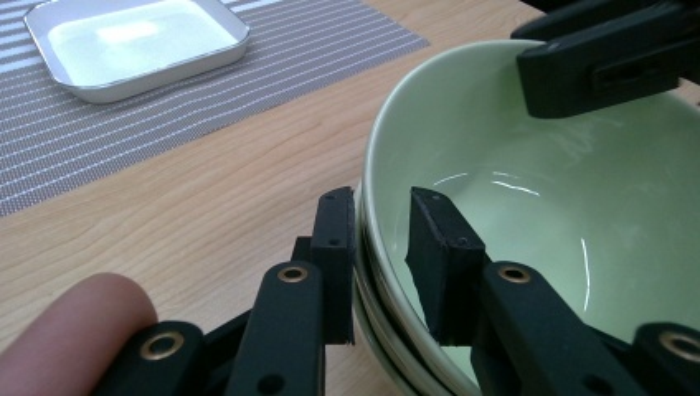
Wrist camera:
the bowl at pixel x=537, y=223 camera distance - 16.6 centimeters
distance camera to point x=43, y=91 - 26.6 centimeters
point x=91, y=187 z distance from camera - 21.7 centimeters
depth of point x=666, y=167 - 13.0 centimeters
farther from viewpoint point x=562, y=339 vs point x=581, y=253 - point x=581, y=253
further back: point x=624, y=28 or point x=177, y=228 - point x=177, y=228
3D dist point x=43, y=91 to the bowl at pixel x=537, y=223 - 34.5 centimeters
